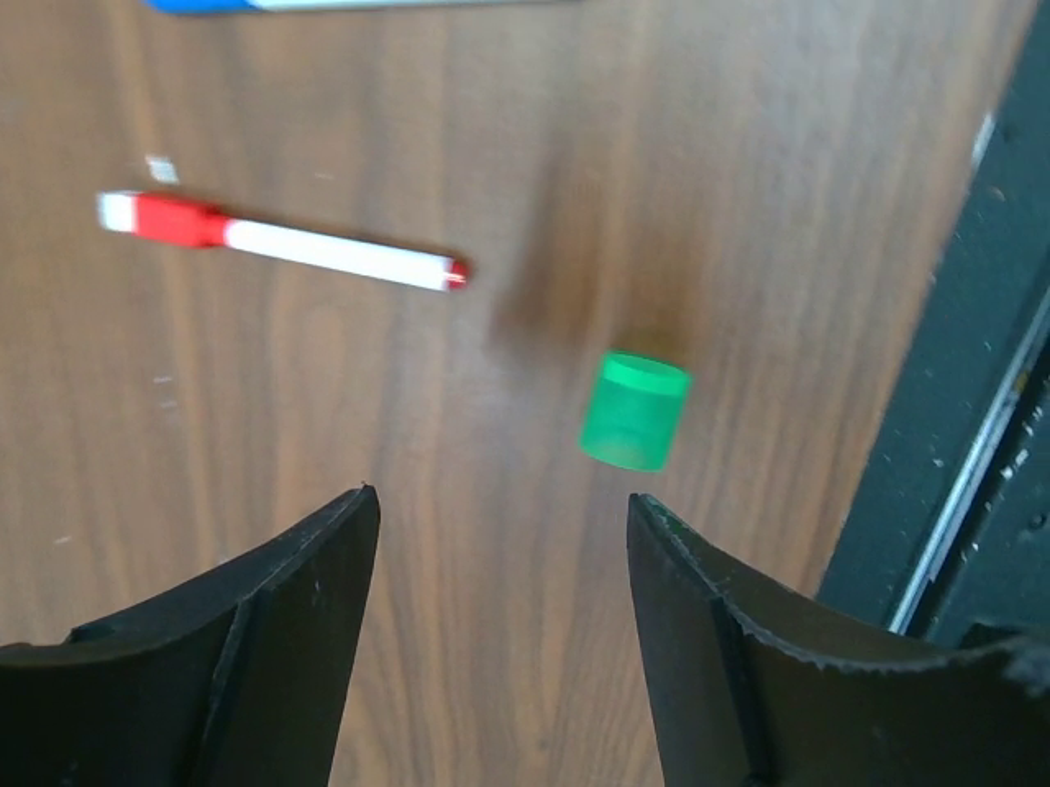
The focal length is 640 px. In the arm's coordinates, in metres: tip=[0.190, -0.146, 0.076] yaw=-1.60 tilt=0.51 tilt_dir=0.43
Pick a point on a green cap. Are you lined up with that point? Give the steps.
Green cap: pixel (634, 410)
Going straight down, the gripper lands at: (552, 404)
Error right in the picture ≈ 0.027 m
Error up in the picture ≈ 0.007 m
Picture right, in the arm's axes = (cos(yaw), sin(yaw)) = (cos(-1.60), sin(-1.60)) = (-0.029, -1.000)
Picture up, in the arm's axes = (-sin(yaw), cos(yaw)) = (1.000, -0.029)
Move = error right × picture right + error up × picture up = 0.027 × (-0.029, -1.000) + 0.007 × (1.000, -0.029) = (0.006, -0.027) m
Target = tip + move = (0.190, -0.146) + (0.006, -0.027) = (0.196, -0.173) m
Length of the move = √(0.006² + (-0.027)²) = 0.028 m
Lined up (within 0.02 m)? 0.028 ≥ 0.02, so no
